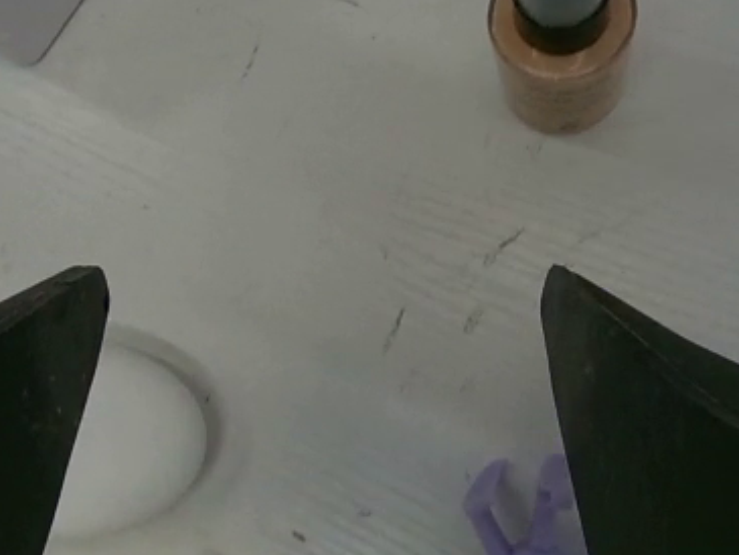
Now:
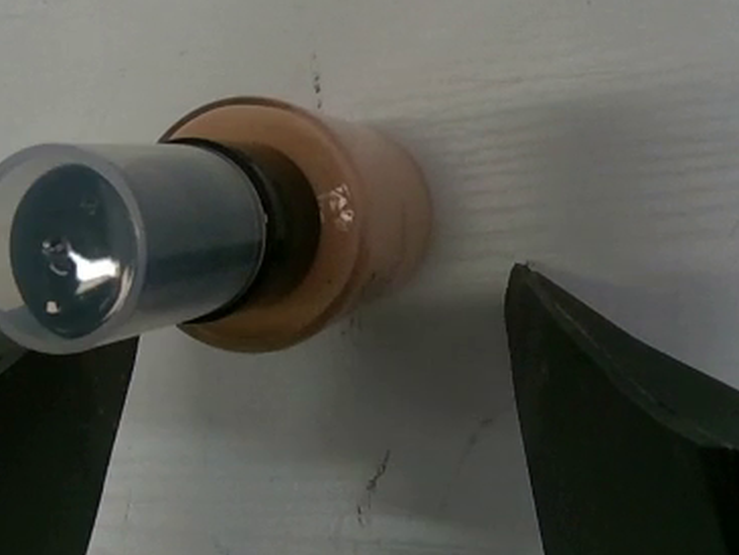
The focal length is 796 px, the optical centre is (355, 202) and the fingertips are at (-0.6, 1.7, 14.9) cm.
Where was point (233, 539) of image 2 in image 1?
[394, 245]
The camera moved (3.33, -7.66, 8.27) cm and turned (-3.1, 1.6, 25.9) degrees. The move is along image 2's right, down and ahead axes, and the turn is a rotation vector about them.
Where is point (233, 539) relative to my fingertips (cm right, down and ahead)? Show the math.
Same point in image 1: (394, 245)
Lens distortion: small
Corrected for the turn = (394, 245) rotated by (3.1, -1.6, -25.9) degrees = (378, 187)
Parallax in y = 187 - 539 = -352 px
Pixels from centre = 187 - 202 = -15 px
Depth = (focal length × move down - pixels from centre × move ahead) / parallax = (796 × (-7.66) - (-15) × 8.27) / (-352) = (-6097.36 - (-124.05)) / (-352) = -5973.31 / (-352) = 17.0 cm
Right of the camera = (x - centre x) × depth / focal length = (233 - 355) × 17.0 / 796 = -2.6 cm
Down from the camera = (y - centre y) × depth / focal length = (539 - 202) × 17.0 / 796 = 7.2 cm
Offset = (right, down, depth) - fingertips = (-2.6, 7.2, 17.0) - (-0.6, 1.7, 14.9) = (-2.0, 5.5, 2.1) cm
Between the fingers? no
